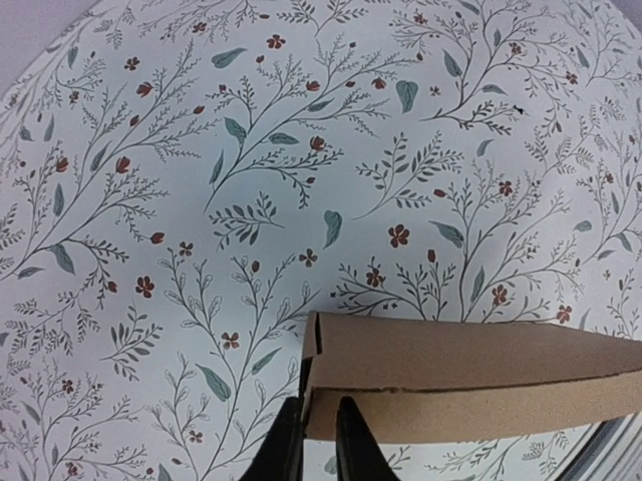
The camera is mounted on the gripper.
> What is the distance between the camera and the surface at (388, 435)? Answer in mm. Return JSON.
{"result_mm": 94}
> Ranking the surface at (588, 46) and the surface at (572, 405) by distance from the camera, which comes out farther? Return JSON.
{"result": "surface at (588, 46)"}
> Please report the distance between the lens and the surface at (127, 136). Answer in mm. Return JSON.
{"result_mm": 258}
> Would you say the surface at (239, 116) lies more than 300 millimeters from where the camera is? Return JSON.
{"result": false}
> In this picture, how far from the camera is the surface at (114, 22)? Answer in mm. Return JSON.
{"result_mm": 278}
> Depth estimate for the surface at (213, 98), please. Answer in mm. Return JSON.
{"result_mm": 263}
